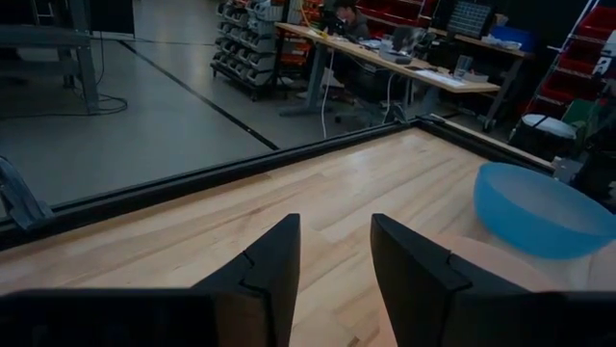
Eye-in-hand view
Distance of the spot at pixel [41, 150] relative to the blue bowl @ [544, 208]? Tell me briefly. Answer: Estimated: 2.197 m.
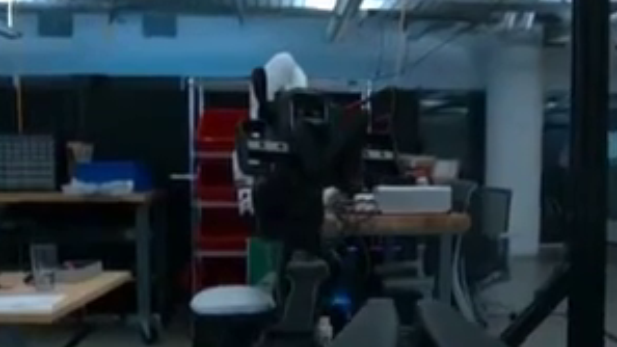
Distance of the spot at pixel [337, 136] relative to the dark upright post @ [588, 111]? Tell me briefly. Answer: Estimated: 0.345 m.
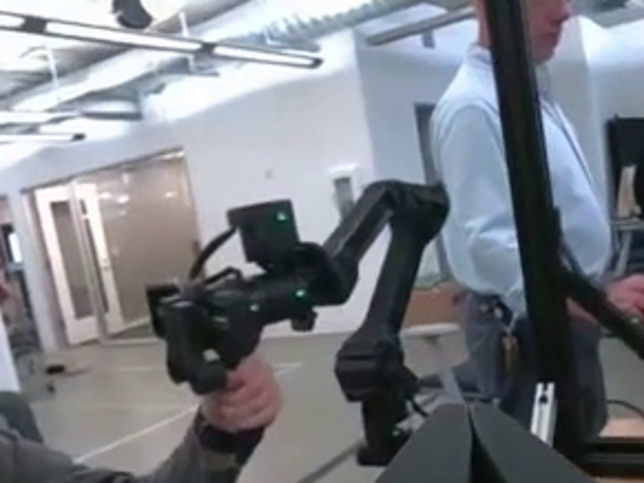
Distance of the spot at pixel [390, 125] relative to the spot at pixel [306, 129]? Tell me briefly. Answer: Estimated: 0.650 m.
